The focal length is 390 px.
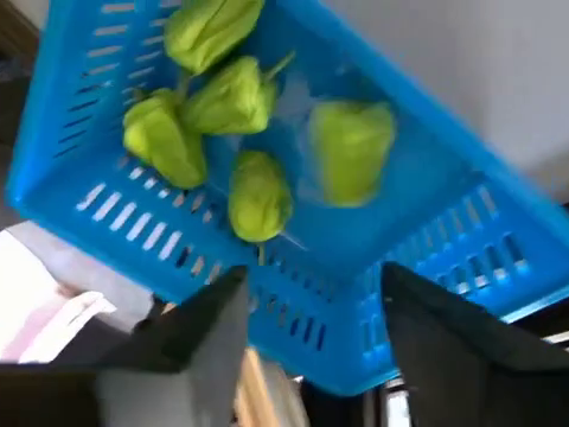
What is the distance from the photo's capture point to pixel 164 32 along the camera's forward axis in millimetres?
132

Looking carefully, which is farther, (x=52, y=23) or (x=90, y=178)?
(x=90, y=178)

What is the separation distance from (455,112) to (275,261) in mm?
104

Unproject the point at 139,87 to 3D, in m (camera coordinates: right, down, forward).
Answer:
(-0.059, -0.051, 0.156)

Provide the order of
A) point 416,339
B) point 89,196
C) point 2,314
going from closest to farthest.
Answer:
1. point 416,339
2. point 89,196
3. point 2,314

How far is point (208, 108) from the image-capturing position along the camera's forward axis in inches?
5.67

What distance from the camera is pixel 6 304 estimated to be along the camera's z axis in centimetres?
178.0

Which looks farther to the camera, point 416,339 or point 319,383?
point 319,383

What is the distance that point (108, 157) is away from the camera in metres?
0.166

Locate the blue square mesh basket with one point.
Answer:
(464, 256)

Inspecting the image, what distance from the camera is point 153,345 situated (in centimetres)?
6.1

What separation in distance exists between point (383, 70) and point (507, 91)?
68 mm

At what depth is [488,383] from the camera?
6.3 centimetres

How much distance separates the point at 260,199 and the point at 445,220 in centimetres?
8.1

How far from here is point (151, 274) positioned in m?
0.150

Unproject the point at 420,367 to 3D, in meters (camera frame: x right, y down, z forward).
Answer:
(0.032, 0.036, 0.089)

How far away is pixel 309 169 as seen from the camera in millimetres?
170

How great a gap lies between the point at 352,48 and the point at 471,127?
7.6 cm
